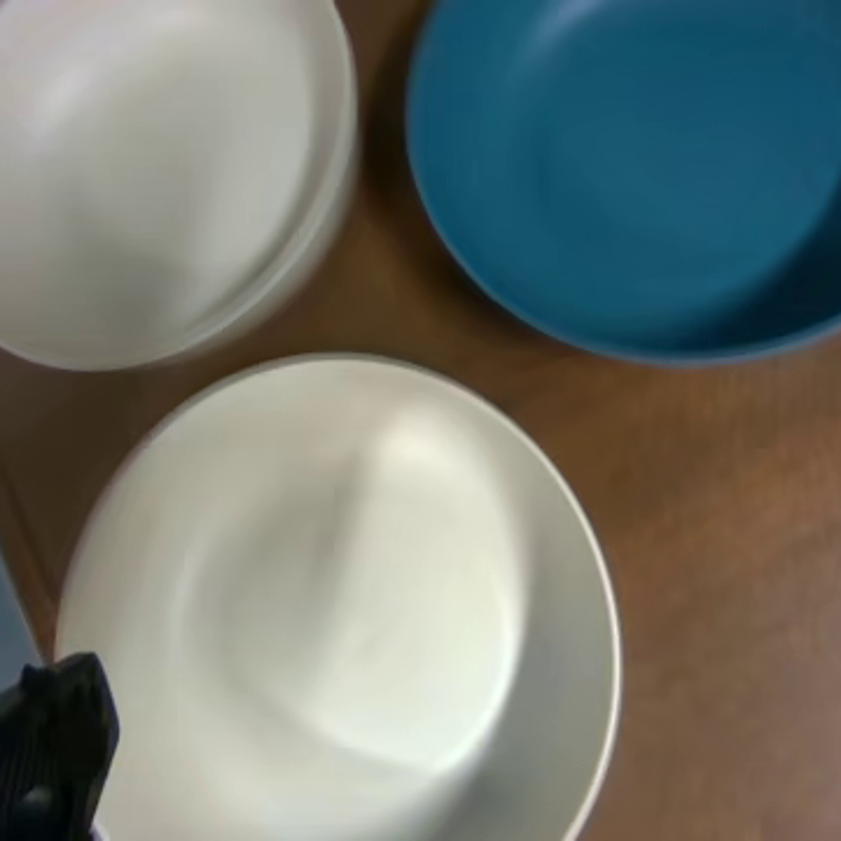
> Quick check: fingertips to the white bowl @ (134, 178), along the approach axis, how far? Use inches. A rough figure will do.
Still 12 inches.
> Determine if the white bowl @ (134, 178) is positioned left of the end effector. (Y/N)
Y
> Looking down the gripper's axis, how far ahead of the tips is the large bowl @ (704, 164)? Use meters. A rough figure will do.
0.25 meters or so.
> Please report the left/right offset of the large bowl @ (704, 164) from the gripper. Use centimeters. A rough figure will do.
9 centimeters right or so.
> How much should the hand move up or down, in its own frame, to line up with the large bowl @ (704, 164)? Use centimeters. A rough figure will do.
Shift 4 centimeters up.
